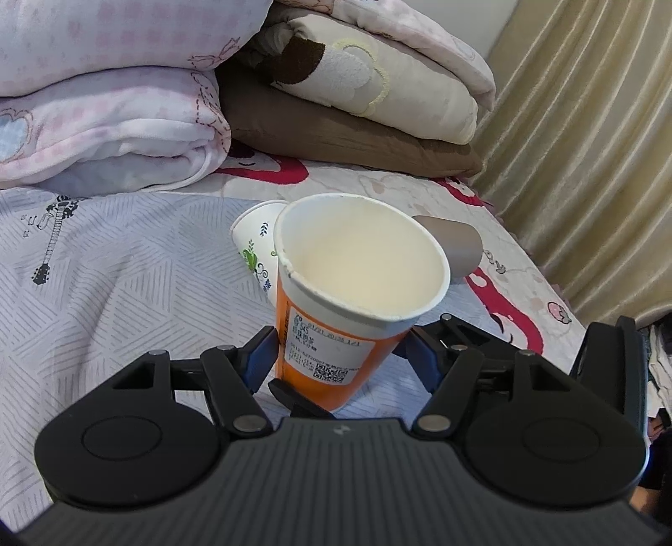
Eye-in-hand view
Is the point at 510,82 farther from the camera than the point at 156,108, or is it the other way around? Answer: It's the point at 510,82.
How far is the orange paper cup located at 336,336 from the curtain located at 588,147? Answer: I'd say 43 inches.
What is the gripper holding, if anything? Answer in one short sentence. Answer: It is holding an orange and white paper cup with a label on it.
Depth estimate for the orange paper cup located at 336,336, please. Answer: The orange paper cup located at 336,336 sits about 5 inches away.
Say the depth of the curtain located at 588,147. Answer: Depth: 29 inches.
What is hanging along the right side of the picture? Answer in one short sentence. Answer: It is a beige-gold curtain.
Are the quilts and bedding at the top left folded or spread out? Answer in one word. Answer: Folded
